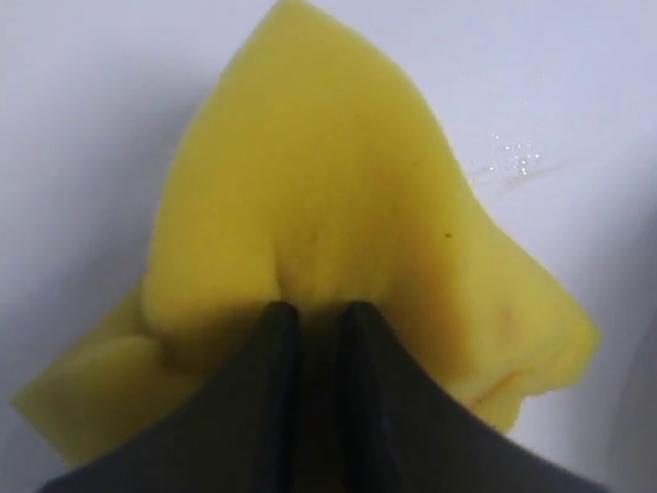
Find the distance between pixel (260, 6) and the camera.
20.5 centimetres.
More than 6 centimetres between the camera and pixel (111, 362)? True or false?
True.
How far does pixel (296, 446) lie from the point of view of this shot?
12.0 centimetres.
